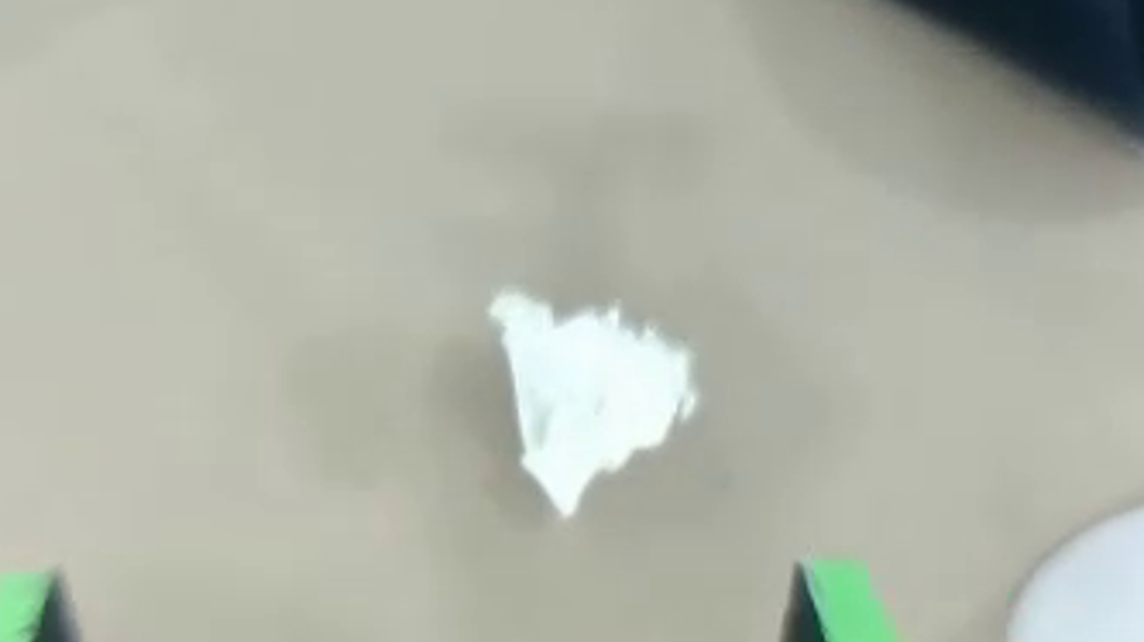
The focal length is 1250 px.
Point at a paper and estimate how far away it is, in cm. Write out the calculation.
Location: (602, 389)
Endpoints: (515, 409), (687, 373)
Span in pixels = √((687 - 515)² + (409 - 373)²) = 176 px
Physical span ≈ 6.3 cm
Depth = focal length · physical span / span in pixels = 1250 · 6.3 / 176 = 44.7 cm
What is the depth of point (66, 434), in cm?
44.7
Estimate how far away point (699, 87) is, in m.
0.45
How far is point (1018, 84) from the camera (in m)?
0.45
